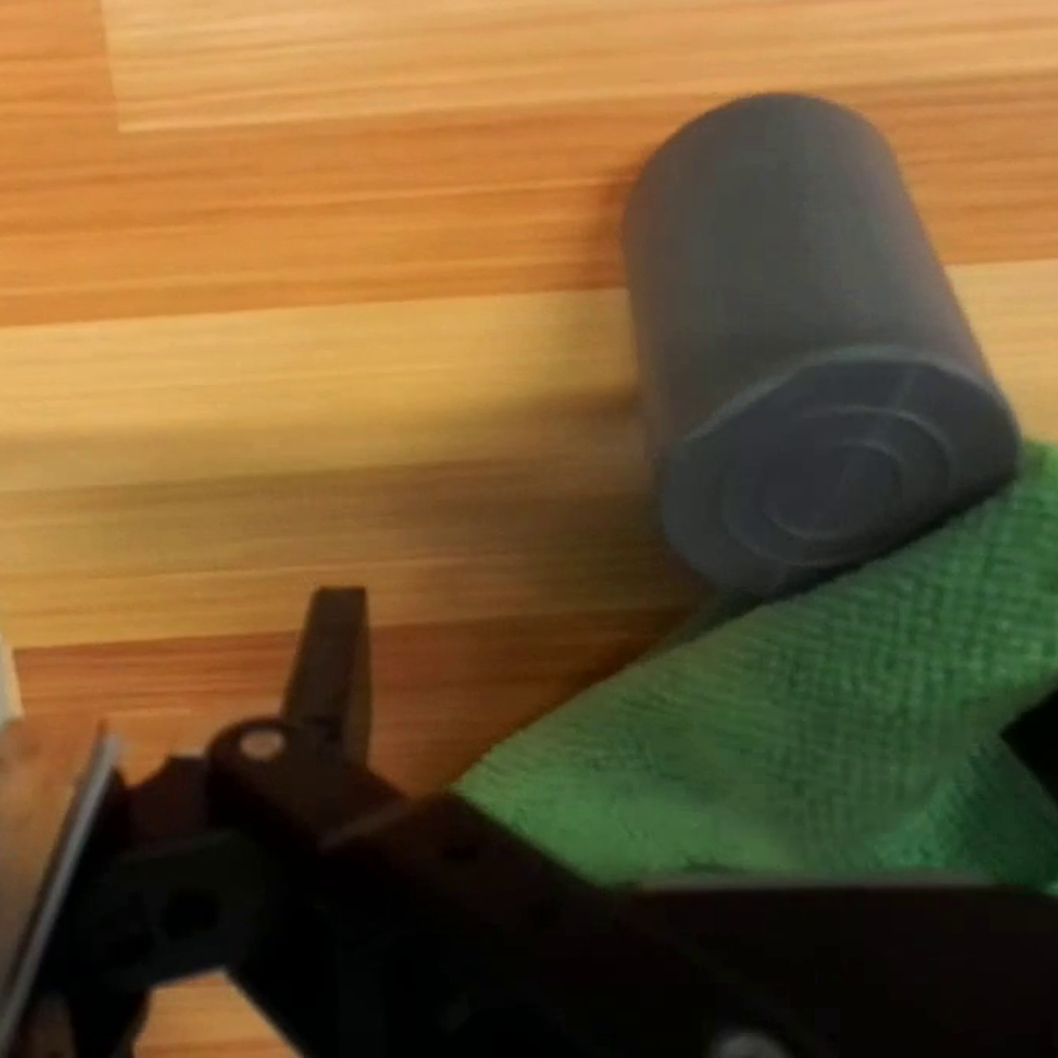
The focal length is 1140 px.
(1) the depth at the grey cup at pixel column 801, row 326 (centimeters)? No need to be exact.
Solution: Looks like 14 cm.
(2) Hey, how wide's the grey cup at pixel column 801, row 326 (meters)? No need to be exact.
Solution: About 0.04 m.
